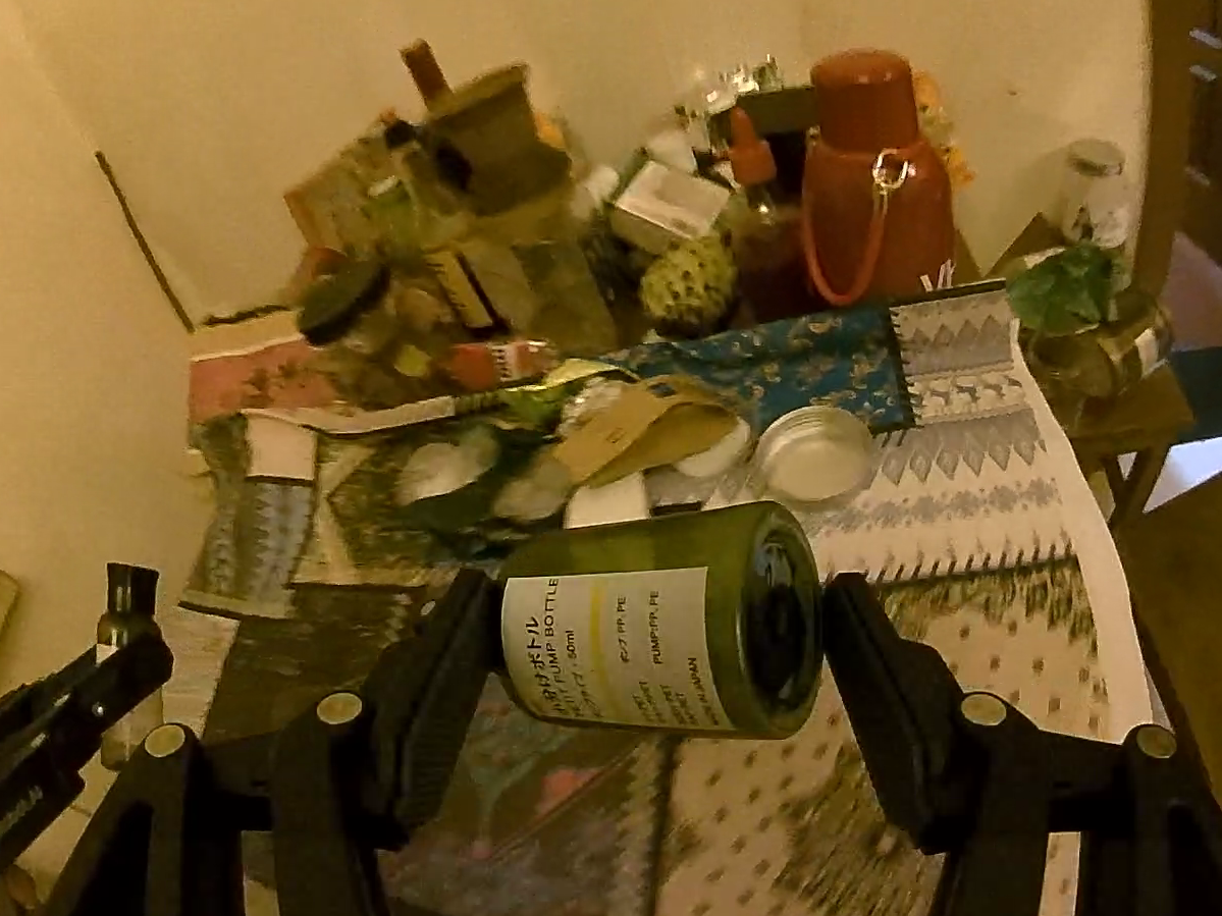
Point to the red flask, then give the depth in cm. 873,183, 34.9 centimetres
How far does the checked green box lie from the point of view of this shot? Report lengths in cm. I can't answer that: there isn't a checked green box in the photo.
